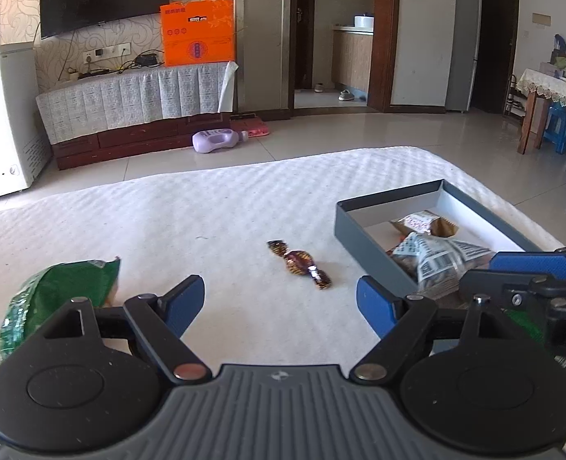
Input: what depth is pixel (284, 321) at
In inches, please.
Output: 9.7 inches or so.
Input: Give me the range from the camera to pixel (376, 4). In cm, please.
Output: Roughly 216.1 centimeters.
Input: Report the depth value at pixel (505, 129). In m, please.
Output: The camera is 2.713 meters from pixel (505, 129).
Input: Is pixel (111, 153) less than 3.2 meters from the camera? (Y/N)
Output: Y
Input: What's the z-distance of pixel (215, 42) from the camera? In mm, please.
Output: Approximately 1465 millimeters.
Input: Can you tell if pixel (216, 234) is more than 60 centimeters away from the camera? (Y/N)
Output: N
